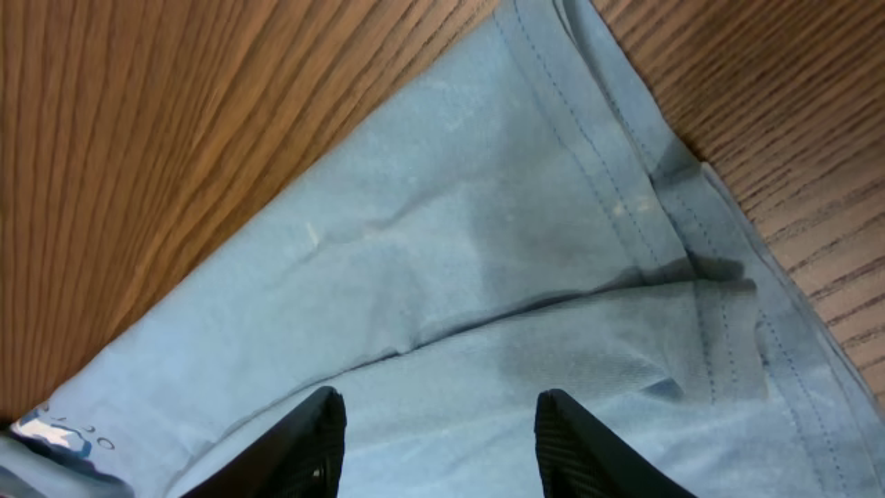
Query: Is my end effector aligned on the blue cloth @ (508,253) inside 0.01 m?
A) Yes B) No
Result: B) No
Query: Determine if the end effector, advanced 0.041 m along its pointing direction, would still be short of the blue cloth.
A) Yes B) No
Result: A) Yes
